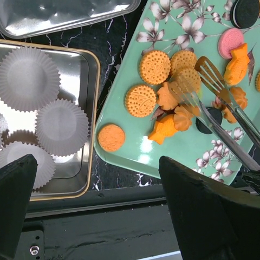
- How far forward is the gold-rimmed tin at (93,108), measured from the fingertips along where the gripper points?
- 10.8 cm
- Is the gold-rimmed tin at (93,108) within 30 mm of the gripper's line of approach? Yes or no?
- no
